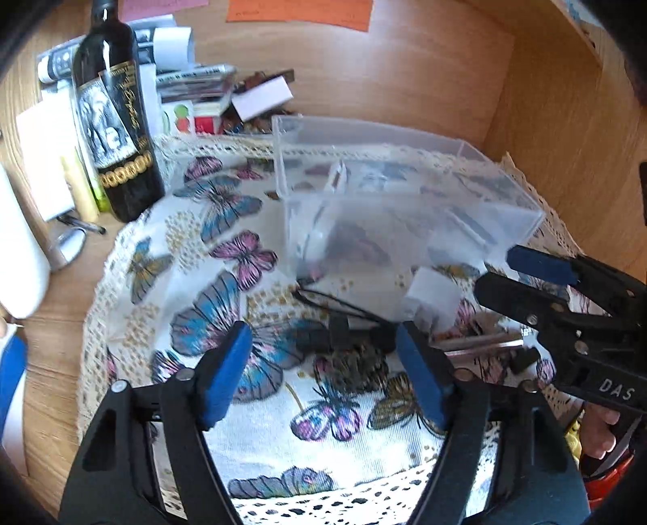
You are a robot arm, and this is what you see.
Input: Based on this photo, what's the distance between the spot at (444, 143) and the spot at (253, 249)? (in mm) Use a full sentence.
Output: The distance from the spot at (444, 143) to the spot at (253, 249) is 274 mm.
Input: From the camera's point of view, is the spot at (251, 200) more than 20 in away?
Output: No.
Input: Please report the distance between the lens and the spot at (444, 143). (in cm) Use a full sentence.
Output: Relative to the camera, the spot at (444, 143) sits at a depth of 27.6 cm.
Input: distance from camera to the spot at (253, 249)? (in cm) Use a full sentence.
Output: The depth of the spot at (253, 249) is 18.9 cm.
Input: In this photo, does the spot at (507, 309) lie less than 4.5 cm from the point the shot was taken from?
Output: No.
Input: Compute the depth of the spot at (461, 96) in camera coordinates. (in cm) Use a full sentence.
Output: From where the picture was taken, the spot at (461, 96) is about 34.3 cm away.
